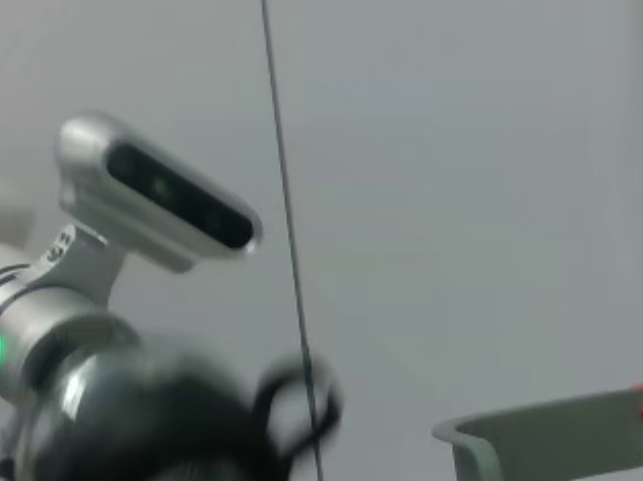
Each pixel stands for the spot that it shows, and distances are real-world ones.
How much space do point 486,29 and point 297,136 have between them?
0.522 ft

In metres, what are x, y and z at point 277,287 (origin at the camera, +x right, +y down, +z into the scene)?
(-0.031, 0.033, 0.870)

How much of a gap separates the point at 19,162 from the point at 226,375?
20.1 cm

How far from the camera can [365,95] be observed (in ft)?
2.90

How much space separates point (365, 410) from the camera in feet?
2.91

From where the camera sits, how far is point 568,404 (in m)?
0.57

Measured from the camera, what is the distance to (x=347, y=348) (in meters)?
0.88

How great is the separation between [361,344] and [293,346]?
49 mm

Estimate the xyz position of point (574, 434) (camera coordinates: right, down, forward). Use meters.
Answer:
(0.117, 0.090, 0.570)

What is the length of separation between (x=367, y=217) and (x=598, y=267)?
18.2 cm

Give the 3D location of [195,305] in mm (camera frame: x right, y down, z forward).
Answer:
(-87, 45, 857)

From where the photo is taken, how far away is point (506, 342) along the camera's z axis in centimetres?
91.1

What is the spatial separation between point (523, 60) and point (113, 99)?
0.972ft

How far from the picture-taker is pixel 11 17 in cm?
82.7

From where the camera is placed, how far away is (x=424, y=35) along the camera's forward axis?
0.89 metres

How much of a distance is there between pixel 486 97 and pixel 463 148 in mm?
41

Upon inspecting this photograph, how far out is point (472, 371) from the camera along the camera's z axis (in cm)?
90.4

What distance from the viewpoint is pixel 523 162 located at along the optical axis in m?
0.91
